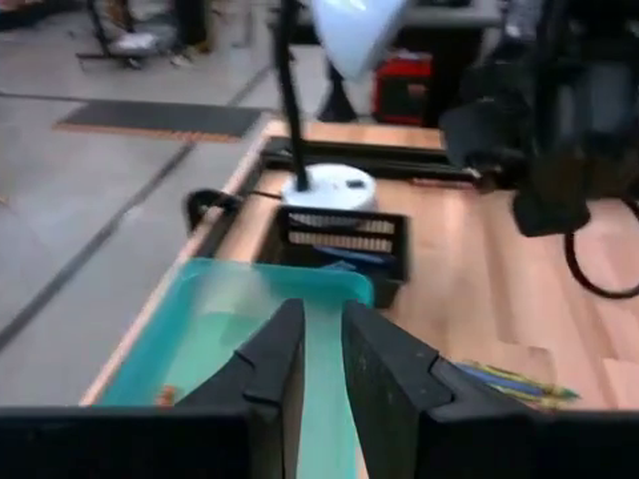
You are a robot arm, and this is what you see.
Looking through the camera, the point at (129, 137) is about 273 cm away.
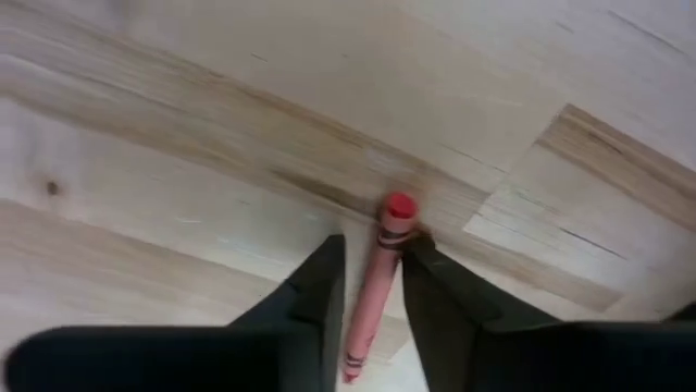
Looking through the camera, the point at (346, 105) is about 7 cm away.
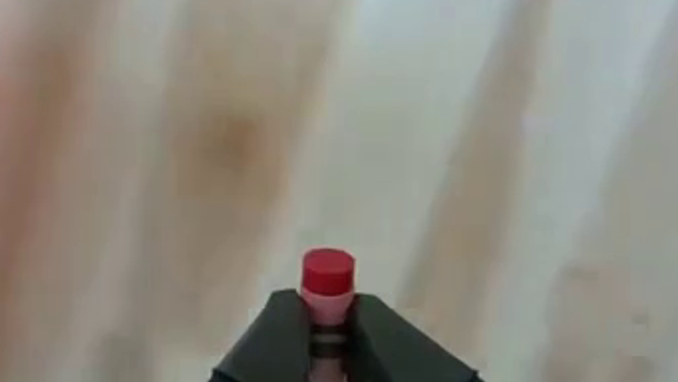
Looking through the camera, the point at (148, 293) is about 19 cm away.
